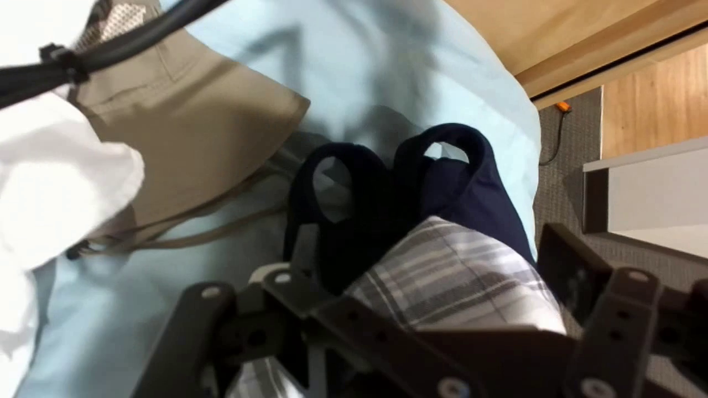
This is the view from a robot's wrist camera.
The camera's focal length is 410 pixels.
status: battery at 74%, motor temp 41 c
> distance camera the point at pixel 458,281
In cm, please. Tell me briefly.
Close to 23.5 cm.
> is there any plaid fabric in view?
yes, there's a plaid cloth near the gripper.
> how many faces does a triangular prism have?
five faces
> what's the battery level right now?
74%
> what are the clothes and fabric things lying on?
a light blue sheet
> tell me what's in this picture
a robot gripper is over some dark navy fabric with two loops and a grey plaid cloth, with a tan brimmed hat and some white fabric off to the left.
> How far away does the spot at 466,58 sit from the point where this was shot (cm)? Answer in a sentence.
It's roughly 39.0 cm from the lens.
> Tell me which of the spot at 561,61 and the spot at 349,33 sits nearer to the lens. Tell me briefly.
the spot at 349,33
